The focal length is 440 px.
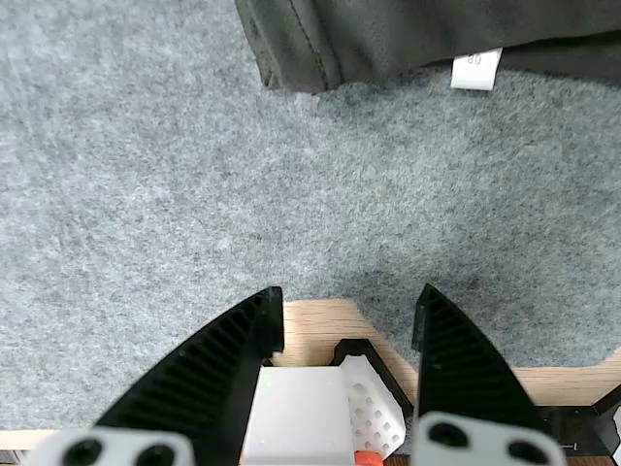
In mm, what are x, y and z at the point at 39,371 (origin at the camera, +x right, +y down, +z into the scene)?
(-139, 76, 236)

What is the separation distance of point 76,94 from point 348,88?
0.331 ft

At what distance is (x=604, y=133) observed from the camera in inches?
6.73

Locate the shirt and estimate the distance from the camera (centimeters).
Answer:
(388, 29), 14.8 centimeters

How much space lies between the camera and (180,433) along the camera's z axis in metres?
0.08

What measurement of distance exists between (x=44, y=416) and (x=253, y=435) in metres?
0.15

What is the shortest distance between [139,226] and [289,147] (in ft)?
0.24

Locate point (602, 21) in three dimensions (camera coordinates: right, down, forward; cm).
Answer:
(10.1, -6.9, 14.6)

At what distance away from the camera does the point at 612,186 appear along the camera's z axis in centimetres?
18.2

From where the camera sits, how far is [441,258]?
0.651ft

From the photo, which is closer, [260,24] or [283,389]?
[260,24]

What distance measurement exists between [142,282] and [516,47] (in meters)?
0.18

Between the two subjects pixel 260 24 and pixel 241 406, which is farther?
pixel 260 24

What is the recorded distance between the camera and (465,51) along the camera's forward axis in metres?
0.15

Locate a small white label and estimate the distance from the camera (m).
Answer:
(475,71), 0.154 m

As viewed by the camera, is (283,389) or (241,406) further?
(283,389)

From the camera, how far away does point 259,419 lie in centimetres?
19.1

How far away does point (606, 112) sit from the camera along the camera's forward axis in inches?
6.57

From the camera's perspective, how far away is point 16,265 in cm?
20.2
